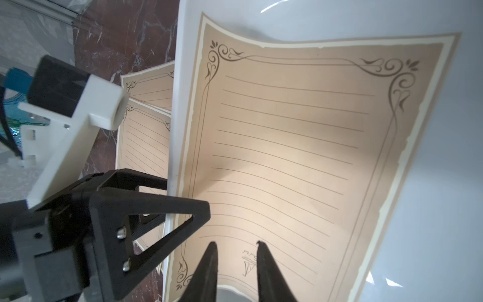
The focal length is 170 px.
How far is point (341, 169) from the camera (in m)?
0.135
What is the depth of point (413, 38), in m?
0.108
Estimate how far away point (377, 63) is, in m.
0.119
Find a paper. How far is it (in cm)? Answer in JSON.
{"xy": [306, 118], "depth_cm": 14.7}
